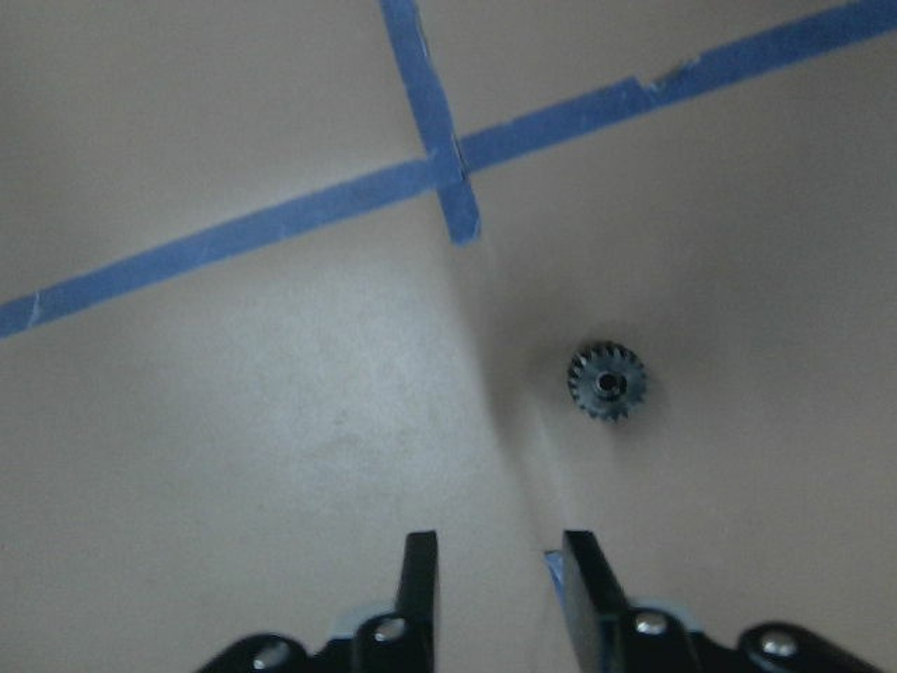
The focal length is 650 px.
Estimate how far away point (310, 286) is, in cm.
19.6
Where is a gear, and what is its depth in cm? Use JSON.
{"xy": [606, 375], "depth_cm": 18.9}
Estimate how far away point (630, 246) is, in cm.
18.3
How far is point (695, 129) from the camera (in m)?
0.174
